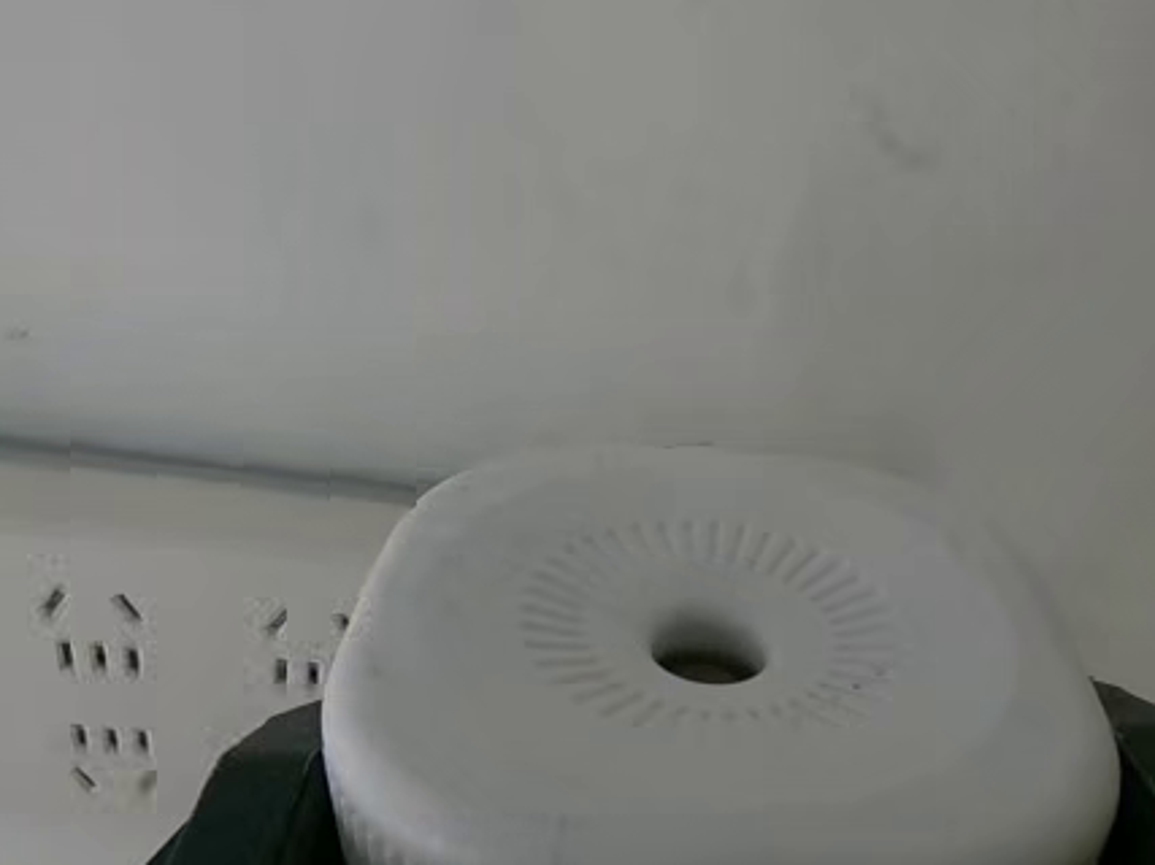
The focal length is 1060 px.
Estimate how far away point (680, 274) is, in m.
0.174
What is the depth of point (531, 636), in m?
0.080
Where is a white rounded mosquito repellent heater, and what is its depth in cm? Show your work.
Position in the image: (718, 752)
Opposite edges: (341, 824), (1093, 859)
Apparent span = √((1093 - 341)² + (859 - 824)²) = 753 px
Real span ≈ 4.9 cm
Distance = focal length · real span / apparent span = 1060 · 4.9 / 753 = 6.9 cm
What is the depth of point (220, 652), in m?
0.202
